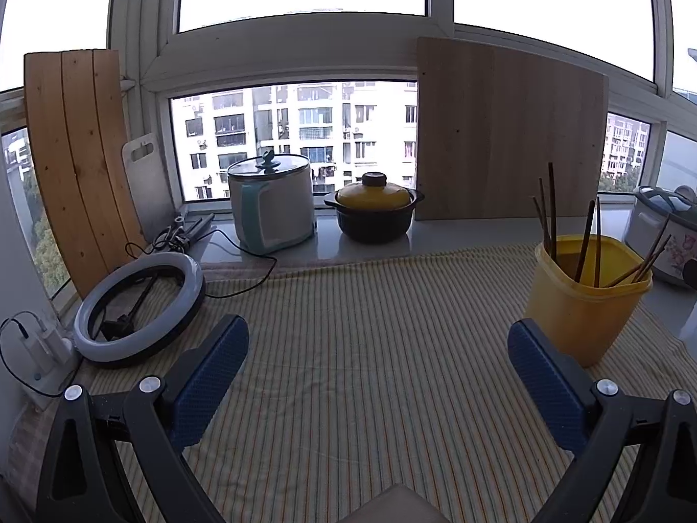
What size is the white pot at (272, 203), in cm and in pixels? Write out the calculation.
Real size ≈ 19.1 cm
Edge pixels: (265, 150), (280, 250)
Size in the image = √((280 - 265)² + (250 - 150)²) = 101 px
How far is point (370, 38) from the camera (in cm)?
57.3
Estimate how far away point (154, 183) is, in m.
0.596
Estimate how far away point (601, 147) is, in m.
0.685
